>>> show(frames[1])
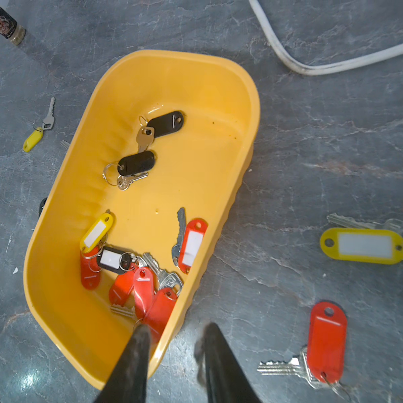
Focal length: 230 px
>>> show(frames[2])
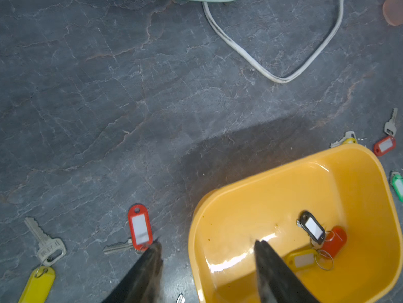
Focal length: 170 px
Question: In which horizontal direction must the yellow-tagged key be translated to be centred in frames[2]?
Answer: Right

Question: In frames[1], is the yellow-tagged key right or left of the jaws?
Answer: Right

